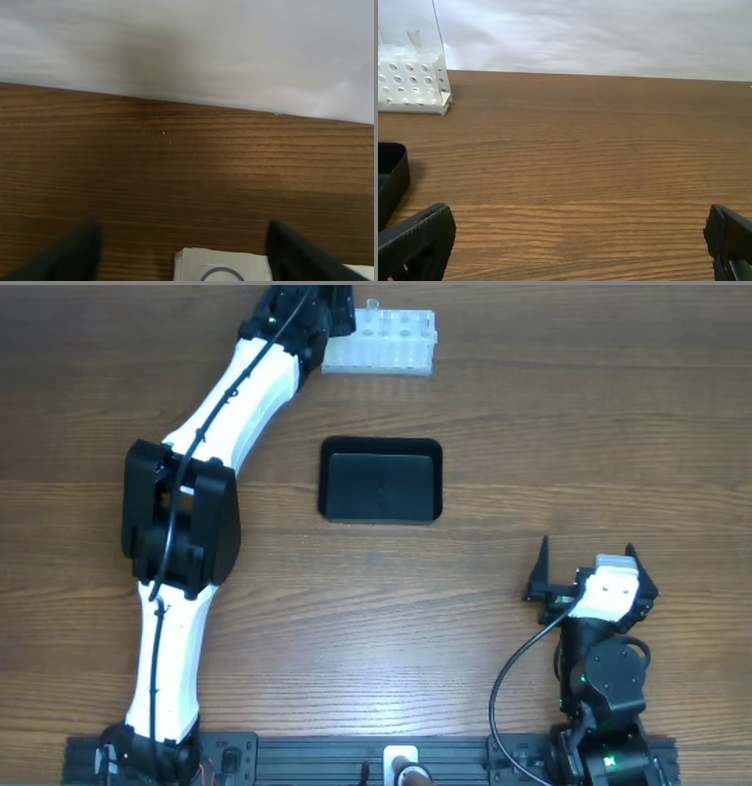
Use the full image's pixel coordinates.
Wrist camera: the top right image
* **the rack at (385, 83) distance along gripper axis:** 11.4 inches
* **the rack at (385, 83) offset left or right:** left 12.5 inches
